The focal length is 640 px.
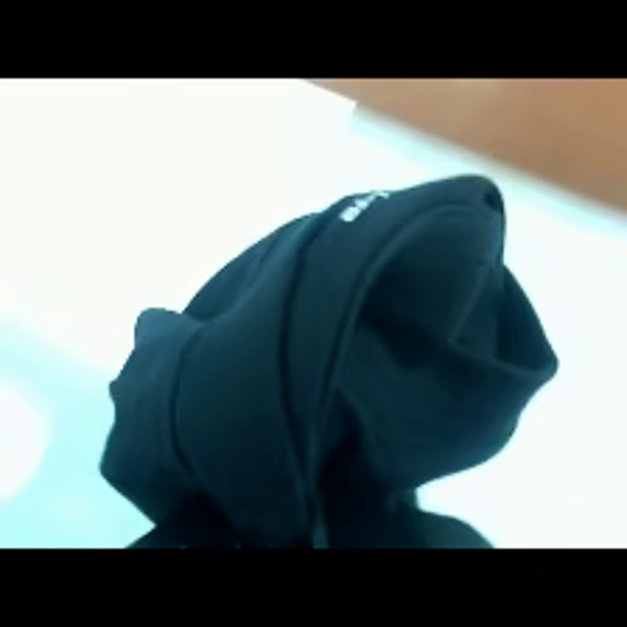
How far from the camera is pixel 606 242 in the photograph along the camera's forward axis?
1.875ft

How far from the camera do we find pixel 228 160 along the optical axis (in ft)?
2.173

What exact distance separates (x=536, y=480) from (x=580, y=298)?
0.545 ft

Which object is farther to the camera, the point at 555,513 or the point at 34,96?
the point at 34,96

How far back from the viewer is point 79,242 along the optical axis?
669 millimetres

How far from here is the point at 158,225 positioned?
0.662 metres

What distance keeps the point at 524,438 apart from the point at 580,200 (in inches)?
9.15

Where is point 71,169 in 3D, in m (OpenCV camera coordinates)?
(-0.216, -0.193, 0.690)

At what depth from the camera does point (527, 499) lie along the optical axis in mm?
506

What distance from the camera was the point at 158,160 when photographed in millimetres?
677

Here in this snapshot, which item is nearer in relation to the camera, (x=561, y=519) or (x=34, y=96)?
(x=561, y=519)

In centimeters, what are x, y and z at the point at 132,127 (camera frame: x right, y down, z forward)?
(-15.1, -24.0, 69.6)

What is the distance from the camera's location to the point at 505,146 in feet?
2.045

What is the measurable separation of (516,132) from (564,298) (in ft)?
0.587

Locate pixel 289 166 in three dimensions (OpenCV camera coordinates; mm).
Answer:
(18, -184, 649)

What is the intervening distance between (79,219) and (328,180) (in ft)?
0.870

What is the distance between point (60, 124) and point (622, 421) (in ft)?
2.069

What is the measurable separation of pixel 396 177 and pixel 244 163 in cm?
15.4

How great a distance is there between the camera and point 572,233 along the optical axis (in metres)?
0.580

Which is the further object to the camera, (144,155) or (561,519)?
(144,155)

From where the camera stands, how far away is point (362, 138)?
64.9 cm
